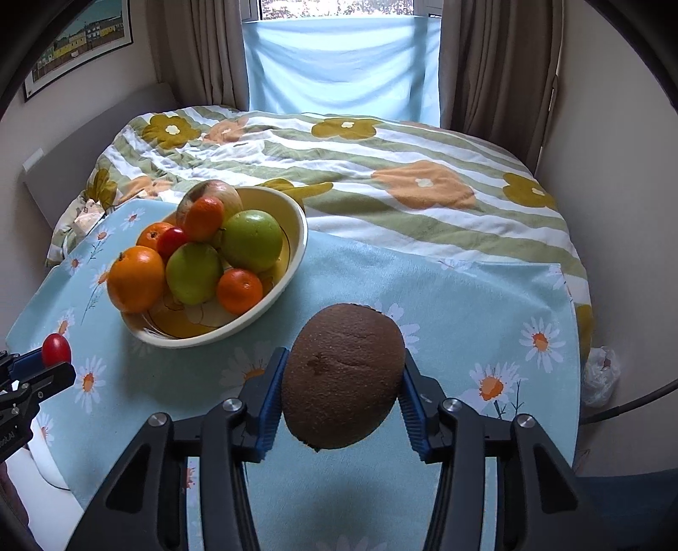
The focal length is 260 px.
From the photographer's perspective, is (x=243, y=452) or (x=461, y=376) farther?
(x=461, y=376)

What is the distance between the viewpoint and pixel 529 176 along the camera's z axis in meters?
0.720

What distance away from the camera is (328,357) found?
0.094 meters

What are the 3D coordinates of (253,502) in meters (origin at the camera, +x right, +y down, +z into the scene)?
(-0.057, 0.141, 0.122)

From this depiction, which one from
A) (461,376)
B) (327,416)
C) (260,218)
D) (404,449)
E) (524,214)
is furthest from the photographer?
(524,214)

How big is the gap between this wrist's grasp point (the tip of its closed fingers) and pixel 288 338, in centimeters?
8.0

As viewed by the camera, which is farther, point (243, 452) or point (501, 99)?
point (501, 99)

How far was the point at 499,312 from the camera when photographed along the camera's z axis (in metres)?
0.203

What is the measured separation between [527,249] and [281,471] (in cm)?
59.4

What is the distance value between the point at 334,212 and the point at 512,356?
47.4cm

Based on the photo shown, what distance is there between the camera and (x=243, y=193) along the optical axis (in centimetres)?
27.0

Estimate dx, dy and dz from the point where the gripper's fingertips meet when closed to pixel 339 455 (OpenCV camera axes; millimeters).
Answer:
(-1, 71, 15)

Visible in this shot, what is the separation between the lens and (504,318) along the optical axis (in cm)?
19.9

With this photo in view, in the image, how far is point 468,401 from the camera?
6.29 inches

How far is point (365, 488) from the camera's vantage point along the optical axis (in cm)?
13.0

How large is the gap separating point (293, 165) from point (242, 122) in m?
0.578

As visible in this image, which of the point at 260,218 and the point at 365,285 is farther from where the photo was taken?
the point at 365,285

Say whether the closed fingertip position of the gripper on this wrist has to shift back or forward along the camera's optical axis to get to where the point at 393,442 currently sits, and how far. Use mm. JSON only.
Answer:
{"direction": "forward", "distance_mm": 19}

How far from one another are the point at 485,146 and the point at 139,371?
4.090 ft

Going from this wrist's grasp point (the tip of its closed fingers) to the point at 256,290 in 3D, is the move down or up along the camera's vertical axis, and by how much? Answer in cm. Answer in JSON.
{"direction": "up", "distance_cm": 3.6}

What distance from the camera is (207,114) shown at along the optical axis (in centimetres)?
106.6

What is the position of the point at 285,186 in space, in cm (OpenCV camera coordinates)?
(-14.8, -28.0, 65.6)

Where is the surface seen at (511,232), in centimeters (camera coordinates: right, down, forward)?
(40.2, -13.3, 50.4)

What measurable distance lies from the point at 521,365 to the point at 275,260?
22.6 centimetres

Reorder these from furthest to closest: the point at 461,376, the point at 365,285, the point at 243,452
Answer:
the point at 365,285, the point at 461,376, the point at 243,452

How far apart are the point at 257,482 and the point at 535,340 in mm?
251

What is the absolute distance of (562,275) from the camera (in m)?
0.207
